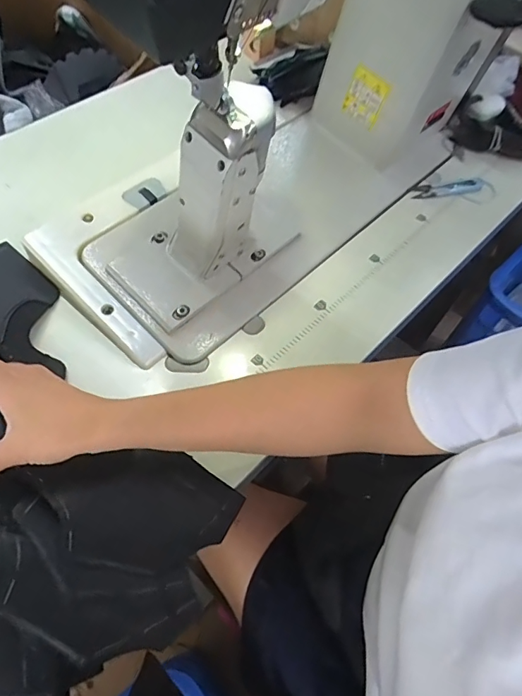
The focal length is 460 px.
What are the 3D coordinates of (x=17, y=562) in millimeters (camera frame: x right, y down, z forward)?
(-169, 149, 322)

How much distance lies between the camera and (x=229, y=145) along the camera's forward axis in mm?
364

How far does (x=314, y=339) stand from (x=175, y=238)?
18.5 cm

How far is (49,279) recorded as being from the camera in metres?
0.493

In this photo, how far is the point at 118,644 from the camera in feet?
1.058

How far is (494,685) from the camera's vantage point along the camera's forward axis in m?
0.228

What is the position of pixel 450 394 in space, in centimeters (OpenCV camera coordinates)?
(11.9, 2.9, 29.1)

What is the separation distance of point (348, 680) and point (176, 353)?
33.9 cm

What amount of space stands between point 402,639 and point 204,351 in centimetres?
28.7

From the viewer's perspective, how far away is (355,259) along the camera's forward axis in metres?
0.539

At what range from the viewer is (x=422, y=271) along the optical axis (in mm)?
558

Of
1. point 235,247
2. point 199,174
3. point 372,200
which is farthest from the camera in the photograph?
point 372,200

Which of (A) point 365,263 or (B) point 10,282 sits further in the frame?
(A) point 365,263

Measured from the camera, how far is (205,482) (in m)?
0.393

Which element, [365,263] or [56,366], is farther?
[365,263]

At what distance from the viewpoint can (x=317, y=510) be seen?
51.8 cm

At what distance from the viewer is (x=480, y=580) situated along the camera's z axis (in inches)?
10.12

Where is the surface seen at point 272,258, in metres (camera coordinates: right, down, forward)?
(0.013, -0.100, 0.521)

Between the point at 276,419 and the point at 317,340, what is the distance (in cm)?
16.0

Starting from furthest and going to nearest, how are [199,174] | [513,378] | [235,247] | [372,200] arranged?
[372,200] > [235,247] > [199,174] > [513,378]

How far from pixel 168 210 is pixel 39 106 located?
30.2 centimetres

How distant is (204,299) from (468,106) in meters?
0.507

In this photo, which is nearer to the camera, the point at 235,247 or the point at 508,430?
the point at 508,430
